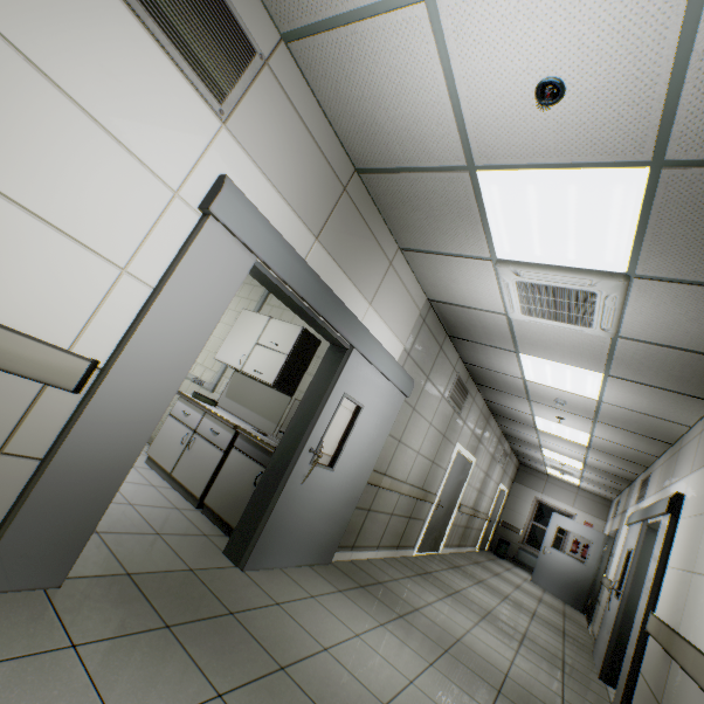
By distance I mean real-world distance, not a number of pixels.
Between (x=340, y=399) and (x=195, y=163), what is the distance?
2.26 metres

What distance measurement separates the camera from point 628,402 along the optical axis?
4.69m

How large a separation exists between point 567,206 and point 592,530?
10.8 m

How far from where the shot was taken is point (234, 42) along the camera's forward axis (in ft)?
6.76

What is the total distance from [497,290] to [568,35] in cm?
230

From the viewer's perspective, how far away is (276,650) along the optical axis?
2344 millimetres

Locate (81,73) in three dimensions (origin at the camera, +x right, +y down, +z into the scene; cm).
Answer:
(-115, -119, 162)

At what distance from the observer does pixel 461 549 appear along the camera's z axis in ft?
32.2

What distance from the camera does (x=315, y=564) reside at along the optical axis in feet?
13.2

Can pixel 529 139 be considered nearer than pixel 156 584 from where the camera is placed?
Yes

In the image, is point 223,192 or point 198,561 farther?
point 198,561

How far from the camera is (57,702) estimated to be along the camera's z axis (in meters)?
1.45

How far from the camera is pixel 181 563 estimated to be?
2.82 metres

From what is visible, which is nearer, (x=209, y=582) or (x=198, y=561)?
(x=209, y=582)

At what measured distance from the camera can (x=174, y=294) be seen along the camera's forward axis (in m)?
2.09

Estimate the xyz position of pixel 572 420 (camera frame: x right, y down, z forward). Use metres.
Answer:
(3.81, 1.18, 6.38)

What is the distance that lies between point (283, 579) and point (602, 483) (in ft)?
33.9

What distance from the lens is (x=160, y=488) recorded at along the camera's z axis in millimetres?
4085

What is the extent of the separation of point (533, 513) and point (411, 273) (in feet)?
42.2

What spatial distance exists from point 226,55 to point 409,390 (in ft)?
11.8

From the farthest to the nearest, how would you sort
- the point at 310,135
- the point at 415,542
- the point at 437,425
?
the point at 415,542 → the point at 437,425 → the point at 310,135

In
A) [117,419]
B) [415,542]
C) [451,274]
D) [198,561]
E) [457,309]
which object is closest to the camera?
[117,419]

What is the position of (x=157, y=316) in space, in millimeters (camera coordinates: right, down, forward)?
(-1049, -193, 2043)
